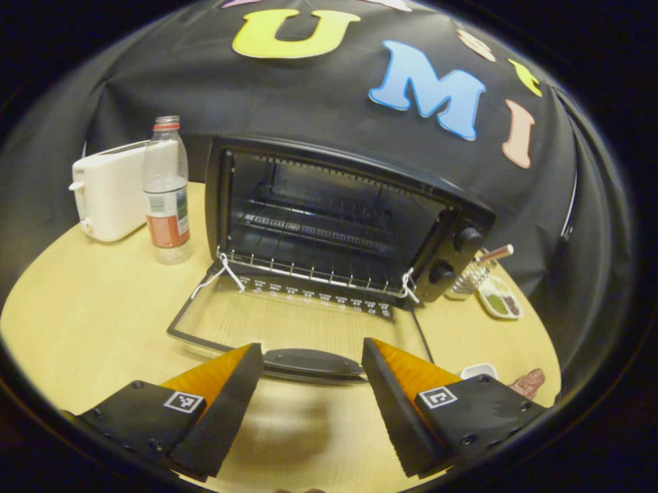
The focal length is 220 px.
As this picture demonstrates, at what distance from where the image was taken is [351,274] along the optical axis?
0.963 feet

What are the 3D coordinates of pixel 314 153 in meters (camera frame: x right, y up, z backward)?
(-0.011, 0.098, -0.185)

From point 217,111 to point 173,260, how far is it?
47.0 cm

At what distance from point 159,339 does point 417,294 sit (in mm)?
328

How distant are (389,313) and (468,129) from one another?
0.616m

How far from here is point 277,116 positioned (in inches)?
17.64

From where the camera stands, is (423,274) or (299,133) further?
(299,133)

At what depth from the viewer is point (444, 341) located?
25.7 centimetres

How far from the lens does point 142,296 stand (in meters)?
0.193

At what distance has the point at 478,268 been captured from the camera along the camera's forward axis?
0.320 m

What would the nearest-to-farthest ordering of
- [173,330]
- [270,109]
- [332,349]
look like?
[173,330], [332,349], [270,109]

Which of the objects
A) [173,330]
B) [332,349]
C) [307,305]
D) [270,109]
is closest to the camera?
[173,330]

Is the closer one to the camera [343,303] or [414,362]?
[414,362]

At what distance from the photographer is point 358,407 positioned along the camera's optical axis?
0.153m

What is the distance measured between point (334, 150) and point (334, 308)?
8.19 inches

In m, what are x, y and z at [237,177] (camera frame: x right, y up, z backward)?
(-0.100, 0.090, -0.219)

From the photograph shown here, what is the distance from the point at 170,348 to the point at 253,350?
115 mm

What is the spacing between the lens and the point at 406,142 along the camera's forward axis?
49.4cm

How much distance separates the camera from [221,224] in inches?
9.40

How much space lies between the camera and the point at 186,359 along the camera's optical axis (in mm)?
151

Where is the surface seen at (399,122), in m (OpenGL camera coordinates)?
(0.193, 0.362, -0.463)

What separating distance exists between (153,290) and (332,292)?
0.243 metres
